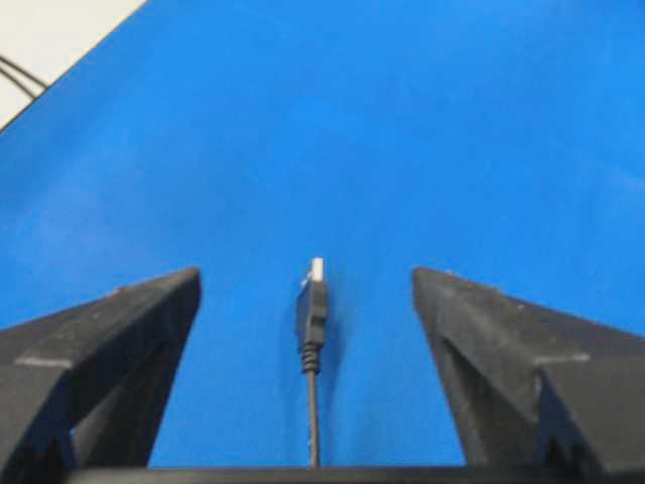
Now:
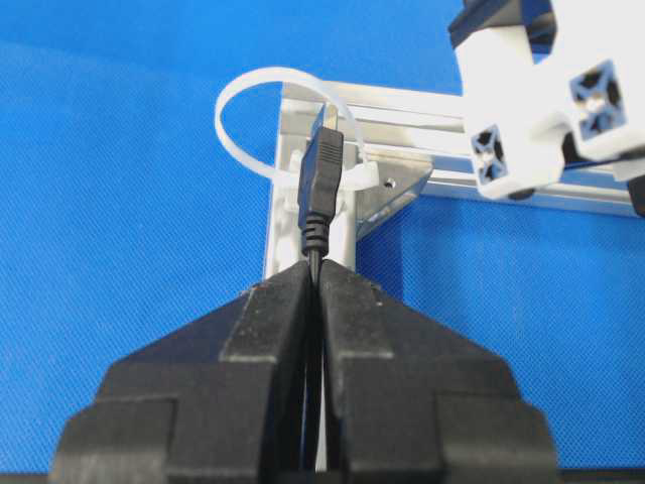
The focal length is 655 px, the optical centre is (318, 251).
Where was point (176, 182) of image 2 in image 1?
[617, 254]
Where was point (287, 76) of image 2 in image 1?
out of view
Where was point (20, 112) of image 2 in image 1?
[496, 169]
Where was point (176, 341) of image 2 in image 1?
on the gripper
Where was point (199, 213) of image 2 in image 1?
[636, 283]
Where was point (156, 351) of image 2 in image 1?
on the gripper
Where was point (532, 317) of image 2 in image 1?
out of view
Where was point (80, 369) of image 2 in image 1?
hidden
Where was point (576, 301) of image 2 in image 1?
out of view
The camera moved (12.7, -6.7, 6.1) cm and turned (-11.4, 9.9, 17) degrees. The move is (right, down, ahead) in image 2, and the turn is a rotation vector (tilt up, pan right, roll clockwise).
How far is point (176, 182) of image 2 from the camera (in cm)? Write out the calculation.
Match in image 1: (617, 254)
Lens distortion: small
Corrected for the turn = (617, 254) rotated by (11.4, -9.9, -17) degrees = (467, 58)
Parallax in x = 467 - 176 = 291 px
Pixels from centre = 467 - 318 = 149 px
Depth = (focal length × move right - pixels from centre × move ahead) / parallax = (655 × 12.7 - 149 × 6.1) / 291 = (8318.5 - 908.9) / 291 = 7409.6 / 291 = 25.5 cm
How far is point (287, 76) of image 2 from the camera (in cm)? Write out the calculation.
Match in image 1: out of view, so can't triangulate
Estimated depth ≈ 17.5 cm
